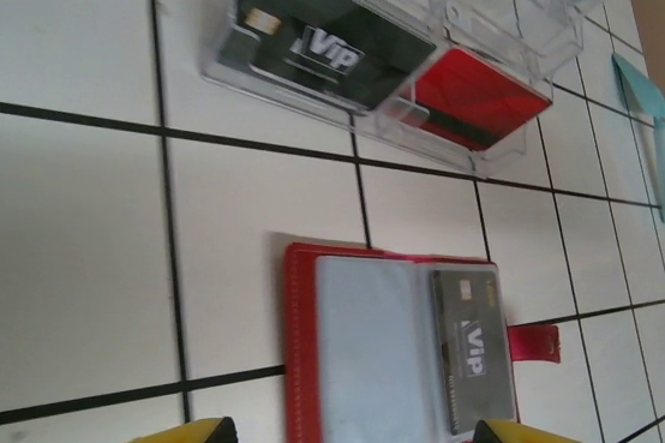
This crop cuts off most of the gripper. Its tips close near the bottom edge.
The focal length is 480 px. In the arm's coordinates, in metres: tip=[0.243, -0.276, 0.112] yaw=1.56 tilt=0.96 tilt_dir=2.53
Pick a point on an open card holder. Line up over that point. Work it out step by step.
Open card holder: at (369, 378)
Where the gripper would land: (175, 423)
Offset right in the picture ≈ 0.083 m
Offset up in the picture ≈ 0.018 m
Picture right, in the arm's axes = (cos(yaw), sin(yaw)) = (cos(1.56), sin(1.56)) = (0.011, 1.000)
Picture up, in the arm's axes = (-sin(yaw), cos(yaw)) = (-1.000, 0.011)
Move = offset right × picture right + offset up × picture up = 0.083 × (0.011, 1.000) + 0.018 × (-1.000, 0.011) = (-0.017, 0.083) m
Goal = tip + move = (0.243, -0.276) + (-0.017, 0.083) = (0.226, -0.193) m
Length of the move = √((-0.017)² + 0.083²) = 0.085 m
Lined up before the move (within 0.02 m)? 0.085 ≥ 0.02, so no
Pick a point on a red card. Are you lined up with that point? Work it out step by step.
Red card: at (481, 99)
Where the gripper would land: (175, 423)
Offset right in the picture ≈ 0.137 m
Offset up in the picture ≈ 0.170 m
Picture right, in the arm's axes = (cos(yaw), sin(yaw)) = (cos(1.56), sin(1.56)) = (0.011, 1.000)
Picture up, in the arm's axes = (-sin(yaw), cos(yaw)) = (-1.000, 0.011)
Move = offset right × picture right + offset up × picture up = 0.137 × (0.011, 1.000) + 0.170 × (-1.000, 0.011) = (-0.168, 0.139) m
Goal = tip + move = (0.243, -0.276) + (-0.168, 0.139) = (0.075, -0.137) m
Length of the move = √((-0.168)² + 0.139²) = 0.218 m
Lined up (within 0.02 m)? 0.218 ≥ 0.02, so no
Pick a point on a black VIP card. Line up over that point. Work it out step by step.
Black VIP card: at (471, 352)
Where the gripper would land: (175, 423)
Offset right in the picture ≈ 0.155 m
Offset up in the picture ≈ 0.035 m
Picture right, in the arm's axes = (cos(yaw), sin(yaw)) = (cos(1.56), sin(1.56)) = (0.011, 1.000)
Picture up, in the arm's axes = (-sin(yaw), cos(yaw)) = (-1.000, 0.011)
Move = offset right × picture right + offset up × picture up = 0.155 × (0.011, 1.000) + 0.035 × (-1.000, 0.011) = (-0.033, 0.155) m
Goal = tip + move = (0.243, -0.276) + (-0.033, 0.155) = (0.210, -0.121) m
Length of the move = √((-0.033)² + 0.155²) = 0.158 m
Lined up before the move (within 0.02 m)? 0.158 ≥ 0.02, so no
